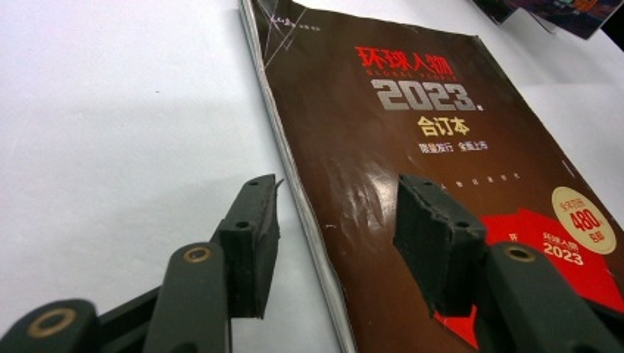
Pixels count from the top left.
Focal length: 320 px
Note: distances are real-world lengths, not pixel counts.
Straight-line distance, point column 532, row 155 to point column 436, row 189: 16.8 centimetres.
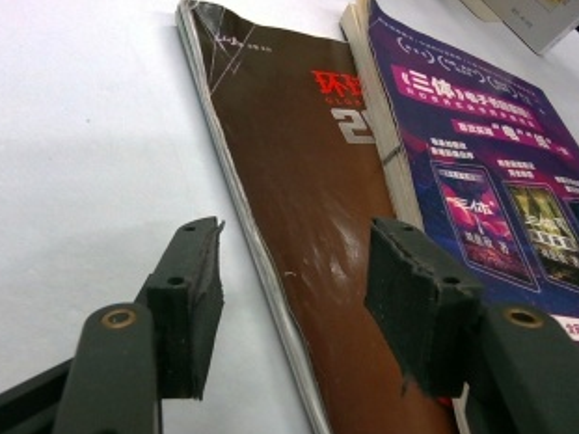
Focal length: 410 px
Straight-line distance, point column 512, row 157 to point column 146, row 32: 21.0 centimetres.
